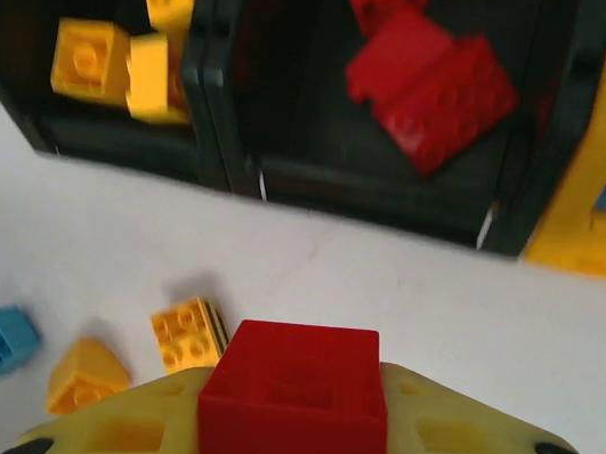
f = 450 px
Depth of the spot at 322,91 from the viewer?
221 millimeters.
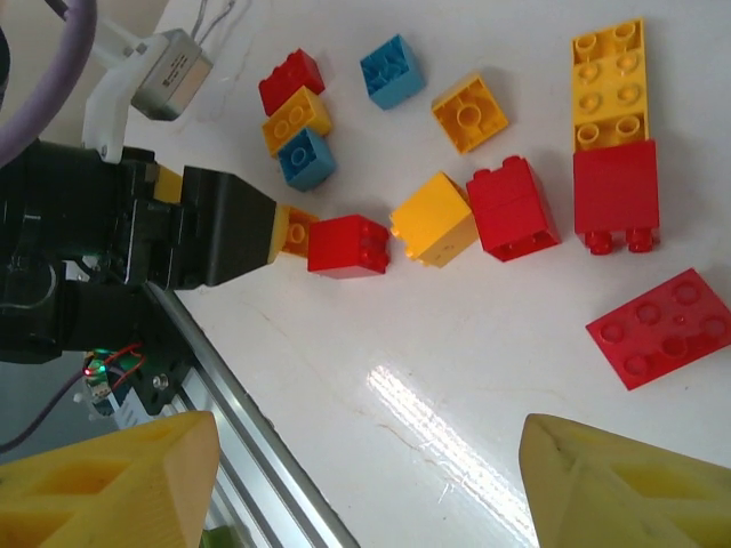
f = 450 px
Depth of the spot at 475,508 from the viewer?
230 millimeters.
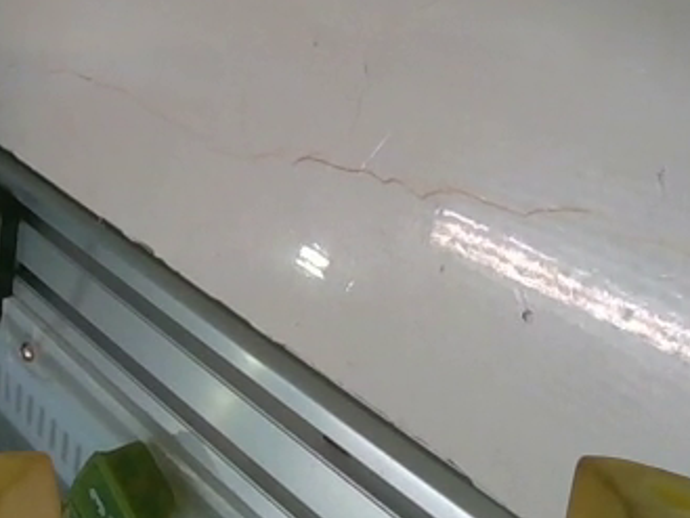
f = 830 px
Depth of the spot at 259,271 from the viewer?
280 millimeters.
